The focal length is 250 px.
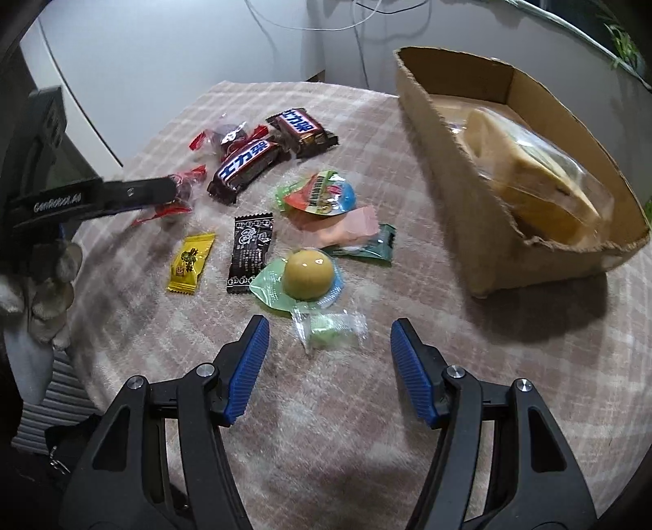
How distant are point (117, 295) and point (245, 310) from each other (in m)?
0.13

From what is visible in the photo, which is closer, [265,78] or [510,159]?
[510,159]

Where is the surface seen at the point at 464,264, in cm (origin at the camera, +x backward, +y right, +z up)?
(-13.2, 8.0, -0.4)

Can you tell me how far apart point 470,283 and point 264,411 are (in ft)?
0.43

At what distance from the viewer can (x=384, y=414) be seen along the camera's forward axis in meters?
0.10

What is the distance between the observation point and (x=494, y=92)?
0.691 ft

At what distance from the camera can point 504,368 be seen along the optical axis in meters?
0.10

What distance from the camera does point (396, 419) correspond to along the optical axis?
0.329 ft

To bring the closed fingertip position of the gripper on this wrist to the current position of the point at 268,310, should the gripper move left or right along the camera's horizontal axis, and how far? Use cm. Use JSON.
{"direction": "left", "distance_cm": 3.4}

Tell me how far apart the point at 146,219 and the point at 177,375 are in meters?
0.15

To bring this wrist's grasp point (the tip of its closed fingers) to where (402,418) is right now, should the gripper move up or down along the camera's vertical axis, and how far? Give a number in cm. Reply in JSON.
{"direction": "down", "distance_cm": 4.2}

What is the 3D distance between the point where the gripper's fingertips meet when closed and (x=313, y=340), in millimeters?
11

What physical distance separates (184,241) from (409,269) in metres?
0.16

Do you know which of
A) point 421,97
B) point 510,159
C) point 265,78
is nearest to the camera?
point 510,159

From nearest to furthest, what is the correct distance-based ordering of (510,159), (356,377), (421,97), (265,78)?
(510,159) → (356,377) → (421,97) → (265,78)

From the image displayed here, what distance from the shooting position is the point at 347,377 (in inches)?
4.50

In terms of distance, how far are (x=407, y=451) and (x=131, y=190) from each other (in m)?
0.22

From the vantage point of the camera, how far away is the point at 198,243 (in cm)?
16.3

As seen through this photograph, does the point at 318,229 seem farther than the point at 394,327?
Yes

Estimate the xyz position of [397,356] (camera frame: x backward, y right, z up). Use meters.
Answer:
(-0.105, 0.032, -0.045)

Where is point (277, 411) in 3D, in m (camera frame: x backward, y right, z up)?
(-0.109, -0.026, -0.079)

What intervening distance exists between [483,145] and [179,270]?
207 mm

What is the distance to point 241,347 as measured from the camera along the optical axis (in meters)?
0.09

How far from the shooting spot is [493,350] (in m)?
0.11

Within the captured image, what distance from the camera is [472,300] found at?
0.12 metres

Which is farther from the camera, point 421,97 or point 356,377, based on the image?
point 421,97

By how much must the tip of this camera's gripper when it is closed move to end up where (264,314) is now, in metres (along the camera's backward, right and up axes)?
(-0.007, -0.037, 0.005)
